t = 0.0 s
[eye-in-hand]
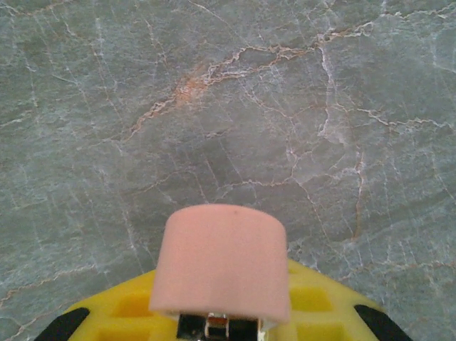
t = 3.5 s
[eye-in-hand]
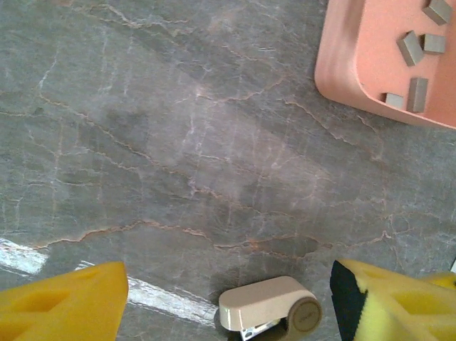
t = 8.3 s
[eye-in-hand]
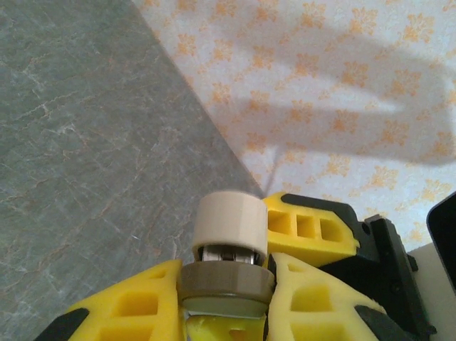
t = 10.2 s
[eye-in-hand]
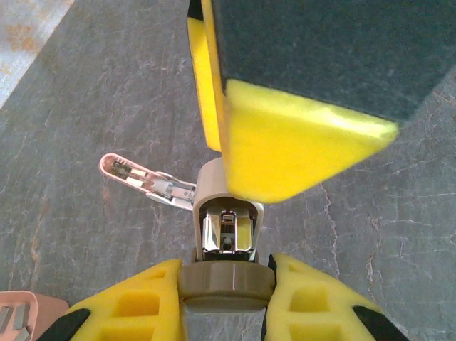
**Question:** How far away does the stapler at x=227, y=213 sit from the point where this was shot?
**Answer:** 8.4 centimetres

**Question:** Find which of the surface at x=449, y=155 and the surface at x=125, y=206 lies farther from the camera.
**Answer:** the surface at x=125, y=206

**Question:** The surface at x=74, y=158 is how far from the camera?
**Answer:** 38.8 centimetres

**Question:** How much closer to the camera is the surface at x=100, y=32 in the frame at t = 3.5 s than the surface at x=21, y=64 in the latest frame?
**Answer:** 40.3 centimetres

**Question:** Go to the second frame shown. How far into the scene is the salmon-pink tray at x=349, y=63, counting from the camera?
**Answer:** 15.4 centimetres

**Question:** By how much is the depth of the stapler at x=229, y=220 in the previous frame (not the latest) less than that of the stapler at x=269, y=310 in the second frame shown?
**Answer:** 9.8 centimetres

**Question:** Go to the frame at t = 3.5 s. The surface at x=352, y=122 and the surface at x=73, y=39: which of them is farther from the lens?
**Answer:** the surface at x=352, y=122

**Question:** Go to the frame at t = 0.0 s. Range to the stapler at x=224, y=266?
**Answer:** 5.2 centimetres

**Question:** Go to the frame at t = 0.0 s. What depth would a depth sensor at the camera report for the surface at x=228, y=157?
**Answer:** 12.3 centimetres

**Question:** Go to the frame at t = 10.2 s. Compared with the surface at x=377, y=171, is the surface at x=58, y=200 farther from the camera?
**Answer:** yes

